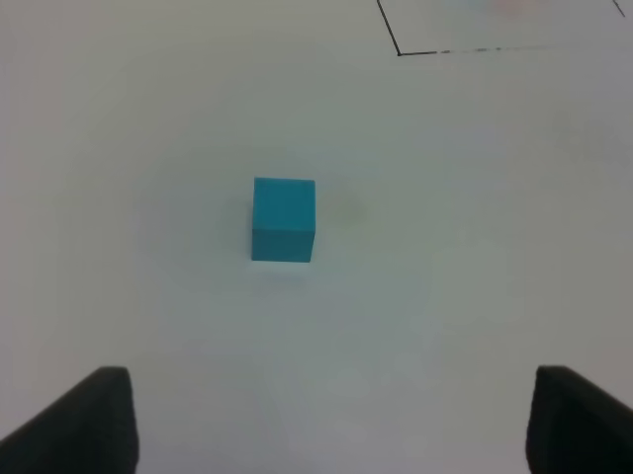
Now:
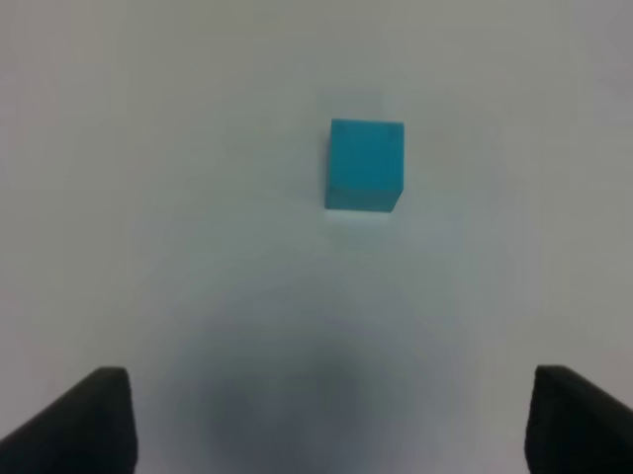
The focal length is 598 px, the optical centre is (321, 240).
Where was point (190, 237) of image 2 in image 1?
[126, 282]
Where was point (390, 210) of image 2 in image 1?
[306, 261]
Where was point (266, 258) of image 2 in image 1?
[196, 299]
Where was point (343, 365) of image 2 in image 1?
[265, 389]
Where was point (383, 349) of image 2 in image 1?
[302, 373]
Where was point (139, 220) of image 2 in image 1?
[79, 269]
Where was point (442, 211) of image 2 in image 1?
[353, 261]
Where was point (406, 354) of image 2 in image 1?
[324, 377]
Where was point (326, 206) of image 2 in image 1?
[252, 258]
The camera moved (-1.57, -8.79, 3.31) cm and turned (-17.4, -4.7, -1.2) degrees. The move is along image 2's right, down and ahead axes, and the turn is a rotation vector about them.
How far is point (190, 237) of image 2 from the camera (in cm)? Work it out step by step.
Match in image 1: (126, 282)
Lens distortion: small
With the camera's turn undone = (126, 282) rotated by (17.4, 4.7, 1.2) degrees = (176, 95)
Disparity in y = 95 - 237 = -142 px
Pixels from centre = 95 - 240 = -145 px
Depth = (focal length × move down - pixels from centre × move ahead) / disparity = (598 × (-8.79) - (-145) × 3.31) / (-142) = (-5256.42 - (-479.95)) / (-142) = -4776.47 / (-142) = 33.6 cm
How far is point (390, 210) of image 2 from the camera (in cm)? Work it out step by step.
Match in image 1: (306, 261)
Lens distortion: small
With the camera's turn undone = (306, 261) rotated by (17.4, 4.7, 1.2) degrees = (357, 75)
Disparity in y = 75 - 210 = -135 px
Pixels from centre = 75 - 240 = -165 px
Depth = (focal length × move down - pixels from centre × move ahead) / disparity = (598 × (-8.79) - (-165) × 3.31) / (-135) = (-5256.42 - (-546.15)) / (-135) = -4710.27 / (-135) = 34.9 cm
